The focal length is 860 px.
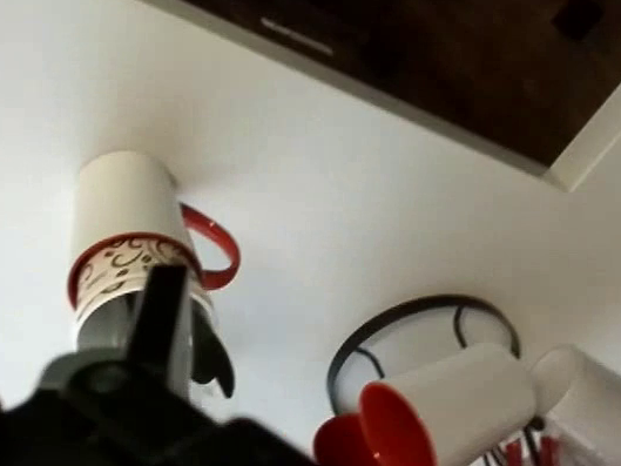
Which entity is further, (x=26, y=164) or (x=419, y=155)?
(x=419, y=155)

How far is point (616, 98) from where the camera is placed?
74.1 centimetres

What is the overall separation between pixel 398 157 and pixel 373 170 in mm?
22

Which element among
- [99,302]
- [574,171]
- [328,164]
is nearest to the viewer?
[99,302]

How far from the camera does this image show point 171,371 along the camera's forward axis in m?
0.128

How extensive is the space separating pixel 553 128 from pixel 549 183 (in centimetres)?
7.2

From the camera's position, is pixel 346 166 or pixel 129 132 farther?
pixel 346 166

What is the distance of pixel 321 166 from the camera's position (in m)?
0.661

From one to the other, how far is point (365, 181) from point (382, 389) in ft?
0.527

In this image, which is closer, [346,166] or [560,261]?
[346,166]

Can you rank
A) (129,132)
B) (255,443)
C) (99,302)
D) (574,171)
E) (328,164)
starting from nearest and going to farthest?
1. (255,443)
2. (99,302)
3. (129,132)
4. (328,164)
5. (574,171)

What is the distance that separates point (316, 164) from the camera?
658 mm

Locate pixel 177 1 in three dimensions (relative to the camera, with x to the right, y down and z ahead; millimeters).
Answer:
(-90, -157, 574)

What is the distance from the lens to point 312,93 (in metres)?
0.617

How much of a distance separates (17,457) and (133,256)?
420 mm

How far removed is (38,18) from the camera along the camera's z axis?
0.534m

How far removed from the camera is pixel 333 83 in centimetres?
62.5

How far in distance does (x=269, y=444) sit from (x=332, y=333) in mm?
694

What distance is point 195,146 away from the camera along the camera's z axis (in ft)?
2.038

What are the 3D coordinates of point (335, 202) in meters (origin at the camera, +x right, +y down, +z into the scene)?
(0.019, -0.025, 0.687)

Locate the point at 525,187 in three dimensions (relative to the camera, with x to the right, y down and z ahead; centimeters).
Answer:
(17.8, -3.9, 73.1)

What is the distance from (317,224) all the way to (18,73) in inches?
10.36

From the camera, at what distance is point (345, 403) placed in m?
0.839
